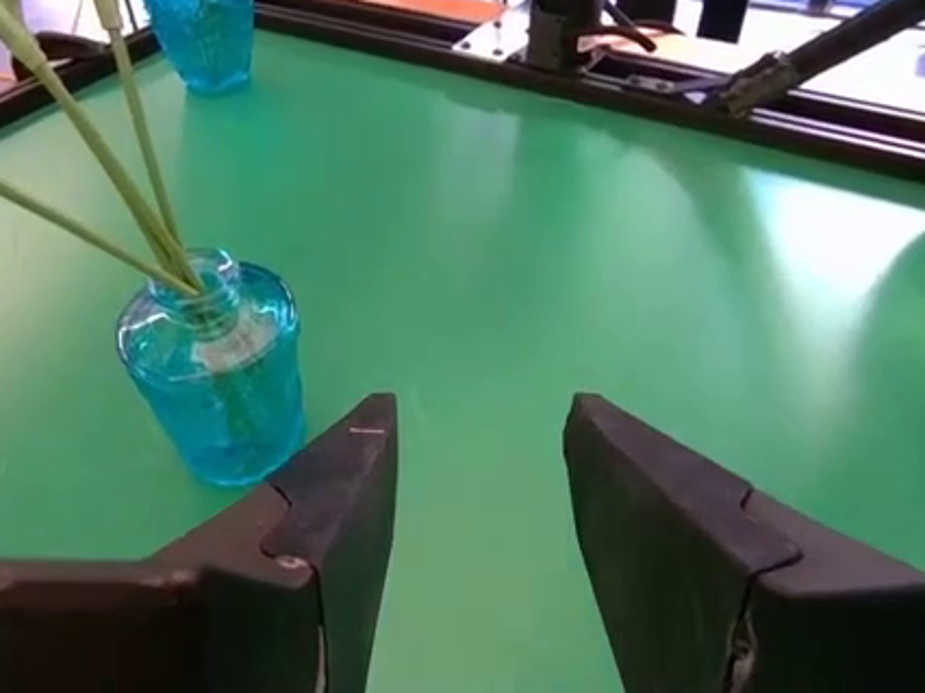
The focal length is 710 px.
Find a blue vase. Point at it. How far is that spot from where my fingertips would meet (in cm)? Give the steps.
Where the fingertips would meet: pixel (464, 432), depth ≈ 11.0 cm
Blue vase: pixel (207, 346), depth ≈ 26.3 cm
Forward = object depth − fingertip depth = 26.3 − 11.0 = 15.3 cm
Right of the fingertips ≈ -8.2 cm
Down from the fingertips ≈ -0.5 cm
Distance = √(forward² + right² + down²) = √(15.3² + (-8.2)² + (-0.5)²) = 17.4 cm
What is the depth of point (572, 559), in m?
0.28
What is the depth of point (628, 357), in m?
0.36
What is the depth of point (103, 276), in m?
0.43
